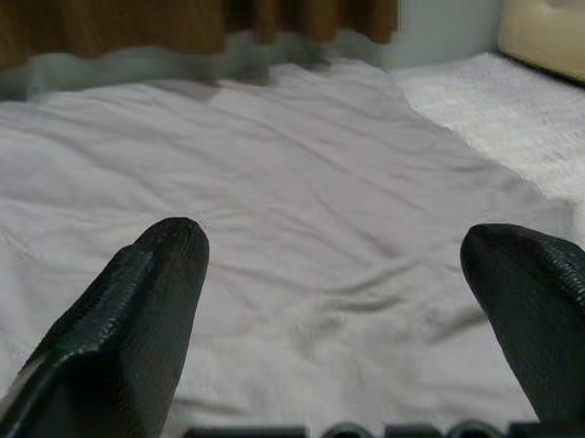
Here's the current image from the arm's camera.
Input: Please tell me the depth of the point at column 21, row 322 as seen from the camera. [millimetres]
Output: 405 mm
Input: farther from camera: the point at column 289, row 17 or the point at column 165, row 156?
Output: the point at column 289, row 17
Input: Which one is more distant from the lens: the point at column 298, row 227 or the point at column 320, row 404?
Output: the point at column 298, row 227
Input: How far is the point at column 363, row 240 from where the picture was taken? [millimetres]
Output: 483 mm
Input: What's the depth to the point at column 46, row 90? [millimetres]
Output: 827 mm
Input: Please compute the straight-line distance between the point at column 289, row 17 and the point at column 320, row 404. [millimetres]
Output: 760 mm
